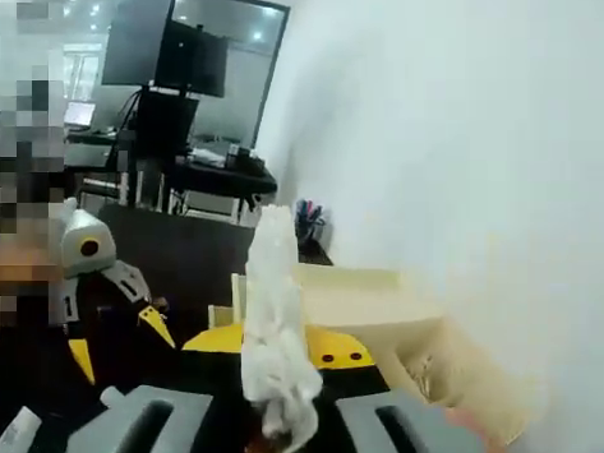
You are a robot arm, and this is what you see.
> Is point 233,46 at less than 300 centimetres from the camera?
Yes
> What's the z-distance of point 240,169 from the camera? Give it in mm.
About 1489 millimetres.
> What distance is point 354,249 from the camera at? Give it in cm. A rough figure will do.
66 centimetres.
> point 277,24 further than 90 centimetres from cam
Yes
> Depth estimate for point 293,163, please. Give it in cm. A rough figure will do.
Close to 127 centimetres.
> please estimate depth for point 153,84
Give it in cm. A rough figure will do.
53 centimetres, roughly.
